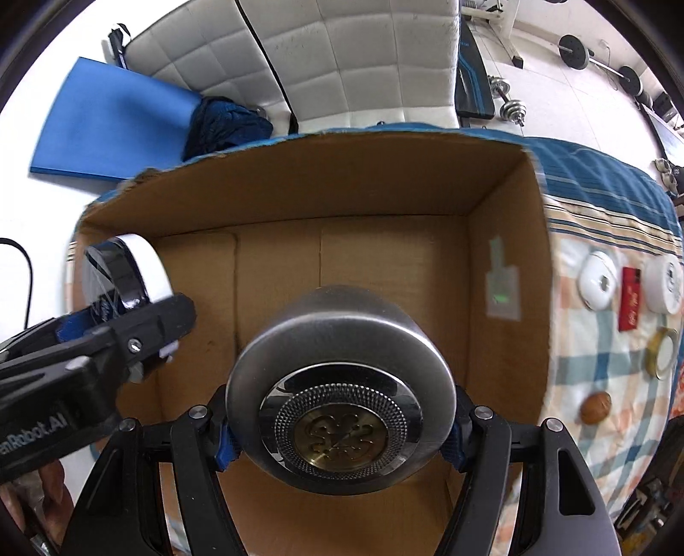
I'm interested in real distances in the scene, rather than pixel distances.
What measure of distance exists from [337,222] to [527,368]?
17.3 cm

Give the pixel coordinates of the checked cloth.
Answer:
(606,364)

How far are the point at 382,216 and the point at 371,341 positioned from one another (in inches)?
6.20

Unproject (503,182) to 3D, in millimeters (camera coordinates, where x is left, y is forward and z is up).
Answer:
(-95, 122, 62)

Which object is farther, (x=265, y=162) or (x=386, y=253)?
(x=386, y=253)

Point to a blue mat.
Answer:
(111, 124)

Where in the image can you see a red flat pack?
[631, 299]

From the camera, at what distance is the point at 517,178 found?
0.106 meters

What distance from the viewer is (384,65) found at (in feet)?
1.311

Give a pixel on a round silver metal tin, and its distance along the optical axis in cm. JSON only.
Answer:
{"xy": [337, 385], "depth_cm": 6.8}

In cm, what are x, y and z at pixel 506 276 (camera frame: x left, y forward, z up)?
(-9.7, 13.2, 0.8)

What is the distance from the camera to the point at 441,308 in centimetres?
19.7

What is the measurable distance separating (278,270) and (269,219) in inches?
1.75

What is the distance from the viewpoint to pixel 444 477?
187 millimetres

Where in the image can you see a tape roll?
(662, 352)

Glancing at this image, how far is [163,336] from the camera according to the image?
0.293 ft

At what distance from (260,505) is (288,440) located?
170 mm

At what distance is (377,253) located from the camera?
207 millimetres

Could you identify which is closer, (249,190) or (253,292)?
(249,190)

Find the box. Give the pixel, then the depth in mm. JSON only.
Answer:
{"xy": [384, 205], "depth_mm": 181}

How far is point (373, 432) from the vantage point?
6.9 cm

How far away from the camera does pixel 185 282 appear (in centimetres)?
23.9

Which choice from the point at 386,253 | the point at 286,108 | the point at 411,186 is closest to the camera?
the point at 411,186
